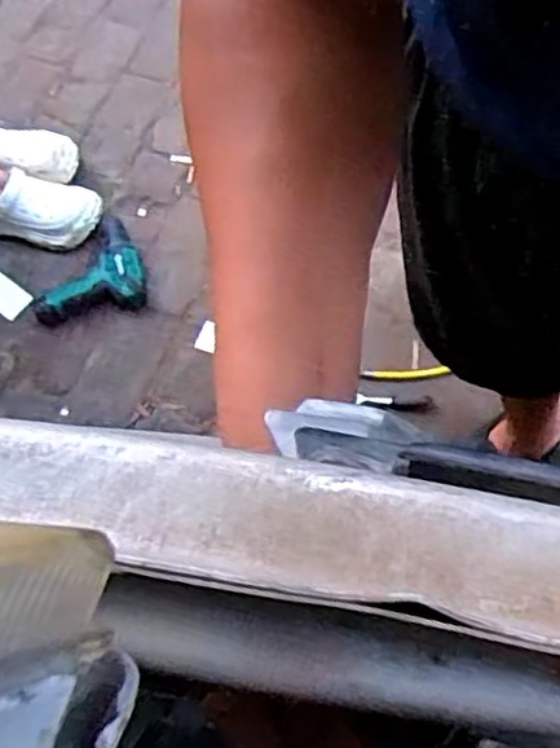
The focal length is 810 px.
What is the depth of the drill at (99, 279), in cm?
149.9
